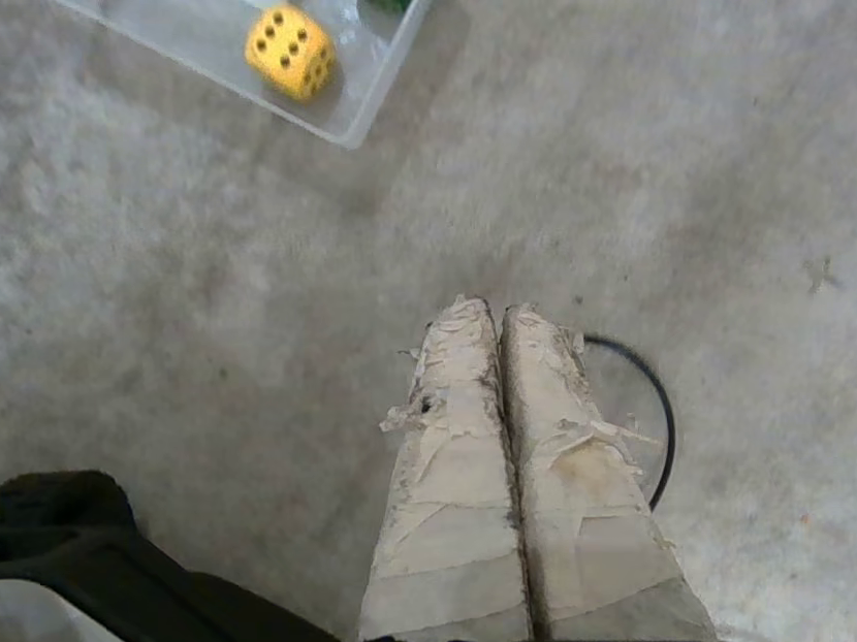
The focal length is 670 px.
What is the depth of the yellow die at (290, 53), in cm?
48.3
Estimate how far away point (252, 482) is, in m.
0.568
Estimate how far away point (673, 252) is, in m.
0.537
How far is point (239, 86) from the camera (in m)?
0.536
